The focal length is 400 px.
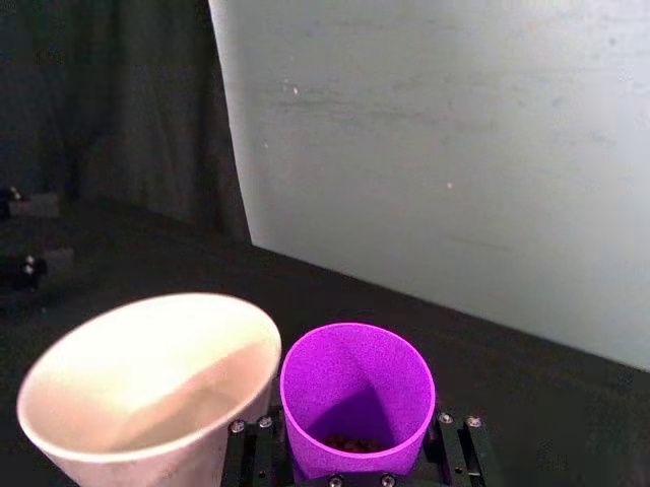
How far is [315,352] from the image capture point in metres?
0.157

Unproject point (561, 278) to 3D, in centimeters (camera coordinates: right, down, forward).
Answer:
(36.7, 5.3, 61.4)

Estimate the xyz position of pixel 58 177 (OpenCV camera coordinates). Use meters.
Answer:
(-0.510, -0.130, 0.761)

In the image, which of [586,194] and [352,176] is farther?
[352,176]

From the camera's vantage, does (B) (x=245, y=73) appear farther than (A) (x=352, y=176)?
Yes

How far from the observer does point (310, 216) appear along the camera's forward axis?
867 mm

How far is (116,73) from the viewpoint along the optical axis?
2.485ft

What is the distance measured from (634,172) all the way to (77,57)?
0.910 metres

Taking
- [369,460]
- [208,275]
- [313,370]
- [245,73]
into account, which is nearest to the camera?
[369,460]

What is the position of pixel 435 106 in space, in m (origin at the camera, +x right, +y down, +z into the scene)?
(0.177, -0.221, 0.637)

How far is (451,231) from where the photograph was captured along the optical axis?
691mm

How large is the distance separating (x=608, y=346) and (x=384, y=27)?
0.613 metres

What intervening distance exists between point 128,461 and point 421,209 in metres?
0.621

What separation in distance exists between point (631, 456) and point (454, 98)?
51.0 centimetres

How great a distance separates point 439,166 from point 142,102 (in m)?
0.589

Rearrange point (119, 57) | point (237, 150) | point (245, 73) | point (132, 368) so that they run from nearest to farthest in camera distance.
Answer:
point (132, 368) → point (119, 57) → point (245, 73) → point (237, 150)

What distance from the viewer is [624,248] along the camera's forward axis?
1.814ft

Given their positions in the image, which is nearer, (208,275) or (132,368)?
(132,368)

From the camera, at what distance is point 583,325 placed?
61.9cm

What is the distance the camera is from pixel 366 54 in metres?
0.676

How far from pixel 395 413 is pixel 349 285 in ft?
0.929

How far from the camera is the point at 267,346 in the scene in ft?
0.808

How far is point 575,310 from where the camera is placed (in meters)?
0.619
